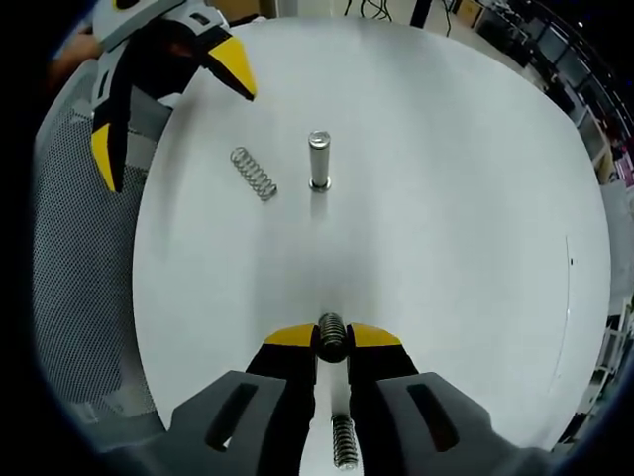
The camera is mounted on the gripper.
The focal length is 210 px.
Prompt: Estimate depth: the spot at pixel x=379, y=93.
Response: 18.6 cm

Prompt: Is the spot at pixel x=446, y=289 more distant from the camera than 20 cm?
Response: no

Prompt: i need the depth for the bare metal pin
If something is missing from the image, reply "N/A".
Response: 11.8 cm

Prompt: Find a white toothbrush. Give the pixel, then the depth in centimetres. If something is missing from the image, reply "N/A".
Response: N/A

